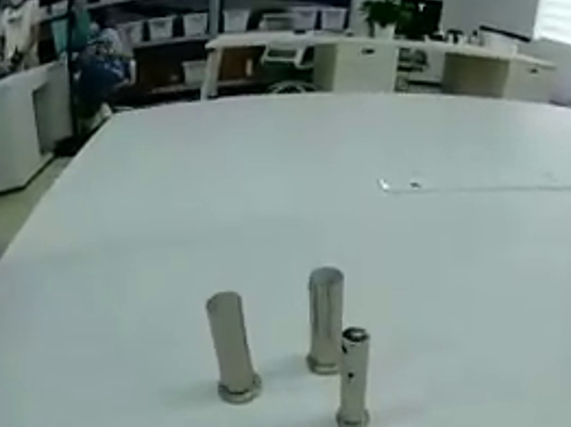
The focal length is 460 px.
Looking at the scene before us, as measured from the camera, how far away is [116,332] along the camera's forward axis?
0.320 m

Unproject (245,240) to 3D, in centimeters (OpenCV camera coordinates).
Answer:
(-3.7, 2.4, 42.8)

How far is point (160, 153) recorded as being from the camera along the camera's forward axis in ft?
2.277

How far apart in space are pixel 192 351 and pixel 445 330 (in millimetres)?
176

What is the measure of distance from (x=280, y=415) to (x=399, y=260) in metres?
0.191

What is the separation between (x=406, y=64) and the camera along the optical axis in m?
4.242

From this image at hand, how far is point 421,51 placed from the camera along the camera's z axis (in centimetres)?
419.8

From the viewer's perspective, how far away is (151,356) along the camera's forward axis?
0.294 m

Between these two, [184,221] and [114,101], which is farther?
[114,101]

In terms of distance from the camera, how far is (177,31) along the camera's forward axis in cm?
475.7

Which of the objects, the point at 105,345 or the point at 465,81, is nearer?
the point at 105,345

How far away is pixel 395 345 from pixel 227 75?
4884mm

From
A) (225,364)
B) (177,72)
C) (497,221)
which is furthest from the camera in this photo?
(177,72)

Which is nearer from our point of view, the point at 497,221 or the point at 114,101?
the point at 497,221

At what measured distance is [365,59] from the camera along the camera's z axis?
2873 millimetres

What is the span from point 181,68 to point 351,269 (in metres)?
5.014

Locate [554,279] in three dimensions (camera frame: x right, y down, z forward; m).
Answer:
(0.232, 0.052, 0.349)

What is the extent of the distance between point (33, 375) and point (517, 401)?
32.9 cm

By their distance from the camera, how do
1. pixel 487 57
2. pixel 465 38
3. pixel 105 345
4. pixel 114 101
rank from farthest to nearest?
1. pixel 114 101
2. pixel 465 38
3. pixel 487 57
4. pixel 105 345

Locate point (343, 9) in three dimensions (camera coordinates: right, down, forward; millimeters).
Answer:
(490, -2314, 4847)

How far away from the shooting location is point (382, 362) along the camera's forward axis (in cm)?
27.4

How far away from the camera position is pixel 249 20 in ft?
15.741

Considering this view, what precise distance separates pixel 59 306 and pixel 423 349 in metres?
0.296
